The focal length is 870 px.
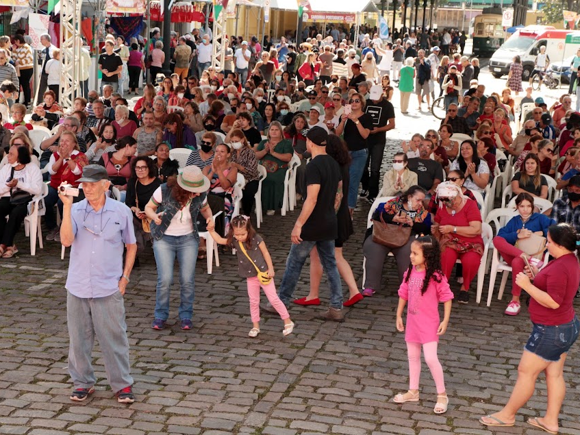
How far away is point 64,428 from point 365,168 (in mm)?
8095

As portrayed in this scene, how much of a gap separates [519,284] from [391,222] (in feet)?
10.4

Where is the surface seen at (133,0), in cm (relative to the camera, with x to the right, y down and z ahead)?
(-359, -497, 1988)

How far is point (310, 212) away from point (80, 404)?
2.57 m

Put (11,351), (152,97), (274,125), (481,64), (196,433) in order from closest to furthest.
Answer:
(196,433), (11,351), (274,125), (152,97), (481,64)

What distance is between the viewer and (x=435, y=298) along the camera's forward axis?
5.79 metres

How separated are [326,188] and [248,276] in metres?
0.99

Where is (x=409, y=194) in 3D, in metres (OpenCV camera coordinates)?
(1.15, -0.22, 8.26)

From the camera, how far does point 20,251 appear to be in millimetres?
9526

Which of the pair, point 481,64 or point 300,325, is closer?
point 300,325

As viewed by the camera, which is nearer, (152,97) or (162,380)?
(162,380)

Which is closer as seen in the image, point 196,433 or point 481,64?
point 196,433

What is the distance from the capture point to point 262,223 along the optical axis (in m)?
11.2

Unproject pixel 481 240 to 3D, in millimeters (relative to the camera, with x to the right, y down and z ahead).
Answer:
(1885, 222, 8483)

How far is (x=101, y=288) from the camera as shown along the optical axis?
5.53 m

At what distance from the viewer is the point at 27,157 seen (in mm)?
9407

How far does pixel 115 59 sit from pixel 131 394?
15285 mm

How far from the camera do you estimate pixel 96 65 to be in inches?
764

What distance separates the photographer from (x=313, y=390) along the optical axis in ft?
19.9

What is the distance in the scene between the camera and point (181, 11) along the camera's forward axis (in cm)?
2934

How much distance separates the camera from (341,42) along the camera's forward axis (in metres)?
44.2

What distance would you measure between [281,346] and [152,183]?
2.75 m

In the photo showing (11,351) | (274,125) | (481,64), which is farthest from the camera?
(481,64)
